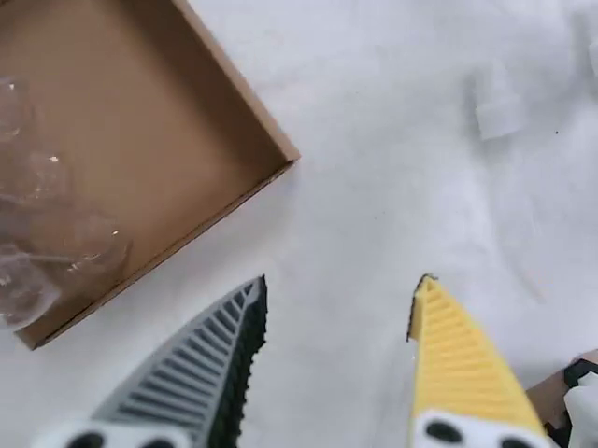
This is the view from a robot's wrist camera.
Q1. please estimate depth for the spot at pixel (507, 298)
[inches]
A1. around 9.8 in

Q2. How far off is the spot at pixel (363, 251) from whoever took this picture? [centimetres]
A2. around 24.4 cm

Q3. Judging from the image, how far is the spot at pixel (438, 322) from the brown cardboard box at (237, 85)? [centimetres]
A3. around 17.3 cm

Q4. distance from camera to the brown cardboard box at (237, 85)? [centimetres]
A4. around 22.9 cm

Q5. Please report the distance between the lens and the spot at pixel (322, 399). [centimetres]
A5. around 25.4 cm

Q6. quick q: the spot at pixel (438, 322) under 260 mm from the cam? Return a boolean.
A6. true

